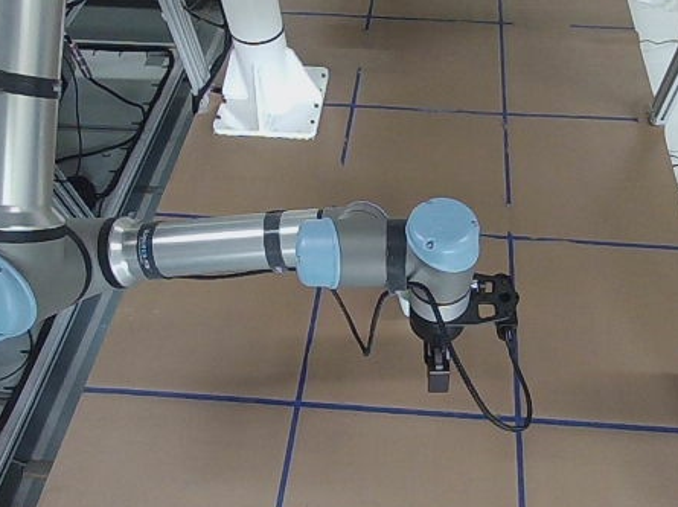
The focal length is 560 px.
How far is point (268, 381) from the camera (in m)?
1.044
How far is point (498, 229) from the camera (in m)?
1.249
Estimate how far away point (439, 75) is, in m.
1.566
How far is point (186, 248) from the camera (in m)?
0.715
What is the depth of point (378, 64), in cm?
157.5
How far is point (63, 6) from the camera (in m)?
0.577
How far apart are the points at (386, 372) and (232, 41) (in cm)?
85.5
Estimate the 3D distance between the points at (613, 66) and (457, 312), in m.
1.200
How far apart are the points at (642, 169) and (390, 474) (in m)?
0.916
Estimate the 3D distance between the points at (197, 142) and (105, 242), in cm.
75.1
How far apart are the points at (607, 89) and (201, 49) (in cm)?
105.7
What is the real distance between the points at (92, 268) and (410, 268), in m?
0.412
